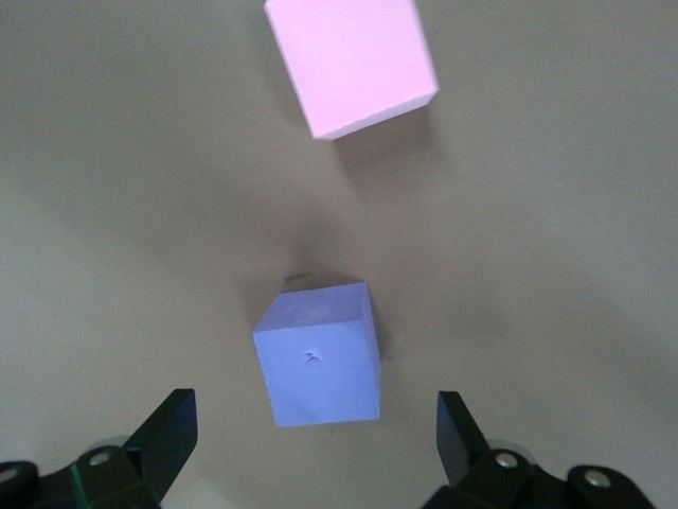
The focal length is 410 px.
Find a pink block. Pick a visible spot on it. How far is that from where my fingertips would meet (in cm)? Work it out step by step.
Where the fingertips would meet: at (316, 414), depth ≈ 16.4 cm
Pink block: at (350, 64), depth ≈ 17.9 cm
Ahead = object depth − fingertip depth = 17.9 − 16.4 = 1.5 cm
Right of the fingertips ≈ 1.4 cm
Down from the fingertips ≈ -14.7 cm
Distance = √(ahead² + right² + down²) = √(1.5² + 1.4² + (-14.7)²) = 14.8 cm
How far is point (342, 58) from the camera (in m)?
0.178
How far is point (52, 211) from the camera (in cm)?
27.4
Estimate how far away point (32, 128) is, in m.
0.260
